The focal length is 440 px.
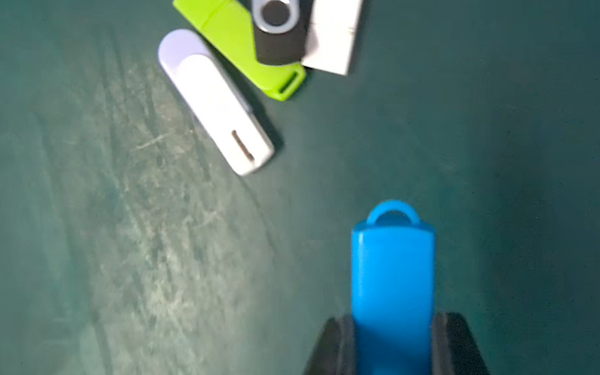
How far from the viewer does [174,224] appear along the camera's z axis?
0.189 m

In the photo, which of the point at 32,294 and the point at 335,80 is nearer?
the point at 335,80

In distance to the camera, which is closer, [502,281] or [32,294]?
[502,281]

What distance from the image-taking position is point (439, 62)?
0.546ft

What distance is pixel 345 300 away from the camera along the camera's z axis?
181 mm

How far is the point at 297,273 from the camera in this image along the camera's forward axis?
0.183m

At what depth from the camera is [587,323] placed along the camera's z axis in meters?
0.167

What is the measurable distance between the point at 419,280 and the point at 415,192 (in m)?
0.088

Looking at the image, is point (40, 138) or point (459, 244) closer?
point (459, 244)

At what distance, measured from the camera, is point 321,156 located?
0.177 metres

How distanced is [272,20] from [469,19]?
0.079 m

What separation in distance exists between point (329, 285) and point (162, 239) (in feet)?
0.223

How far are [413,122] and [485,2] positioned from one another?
0.180 feet

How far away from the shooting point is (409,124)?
0.560 ft

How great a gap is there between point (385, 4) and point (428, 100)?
0.134 feet

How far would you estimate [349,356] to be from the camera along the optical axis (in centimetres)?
8.7

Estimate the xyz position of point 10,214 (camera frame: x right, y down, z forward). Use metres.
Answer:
(-0.111, 0.007, 0.198)

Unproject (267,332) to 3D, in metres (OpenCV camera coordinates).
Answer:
(-0.010, 0.050, 0.187)

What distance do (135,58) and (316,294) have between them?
11.4 cm

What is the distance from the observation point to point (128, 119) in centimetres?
18.8

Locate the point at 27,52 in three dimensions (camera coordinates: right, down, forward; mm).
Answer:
(-108, -53, 192)
